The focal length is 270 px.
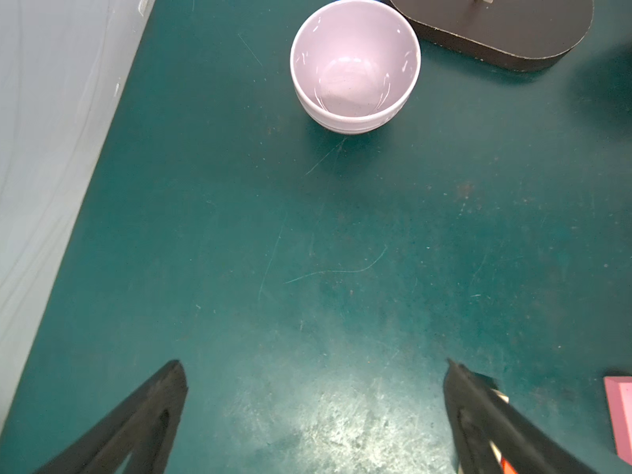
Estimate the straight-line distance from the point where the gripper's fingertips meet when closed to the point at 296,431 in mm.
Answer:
196

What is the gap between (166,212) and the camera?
0.290m

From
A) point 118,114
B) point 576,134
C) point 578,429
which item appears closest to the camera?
point 578,429

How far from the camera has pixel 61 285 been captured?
288mm

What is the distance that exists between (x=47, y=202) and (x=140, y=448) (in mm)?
356

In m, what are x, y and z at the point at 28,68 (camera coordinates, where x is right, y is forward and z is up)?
(-0.292, 0.262, 0.160)

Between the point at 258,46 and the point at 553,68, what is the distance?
0.325 m

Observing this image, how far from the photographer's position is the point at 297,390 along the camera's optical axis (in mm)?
254

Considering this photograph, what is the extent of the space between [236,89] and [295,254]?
0.195 m

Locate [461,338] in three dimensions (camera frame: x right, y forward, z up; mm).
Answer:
(135, 250, -88)

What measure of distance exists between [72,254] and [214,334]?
18.5 centimetres

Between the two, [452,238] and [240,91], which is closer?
[452,238]

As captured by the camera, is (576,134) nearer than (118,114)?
Yes

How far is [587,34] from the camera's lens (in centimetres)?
28.2

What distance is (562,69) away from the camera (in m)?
0.279

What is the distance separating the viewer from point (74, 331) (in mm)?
279

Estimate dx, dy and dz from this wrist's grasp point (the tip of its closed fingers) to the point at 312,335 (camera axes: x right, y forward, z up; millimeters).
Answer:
(-3, 164, -41)

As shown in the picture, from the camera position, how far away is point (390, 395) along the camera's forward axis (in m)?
0.248

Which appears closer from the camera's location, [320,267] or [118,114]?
[320,267]

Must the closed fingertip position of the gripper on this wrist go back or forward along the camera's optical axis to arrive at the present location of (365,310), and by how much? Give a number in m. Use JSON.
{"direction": "forward", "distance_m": 0.164}

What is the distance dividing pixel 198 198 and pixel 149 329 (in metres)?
0.137

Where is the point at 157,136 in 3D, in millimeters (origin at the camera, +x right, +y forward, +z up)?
(-184, 304, 109)

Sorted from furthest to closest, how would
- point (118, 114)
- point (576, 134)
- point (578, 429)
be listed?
point (118, 114)
point (576, 134)
point (578, 429)

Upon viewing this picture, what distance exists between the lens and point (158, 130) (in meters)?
0.305

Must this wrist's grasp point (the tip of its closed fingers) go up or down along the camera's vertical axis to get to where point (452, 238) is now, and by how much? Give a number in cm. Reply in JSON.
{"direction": "up", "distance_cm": 4.7}

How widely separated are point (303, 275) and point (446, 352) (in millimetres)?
149

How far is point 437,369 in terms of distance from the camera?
24.8cm
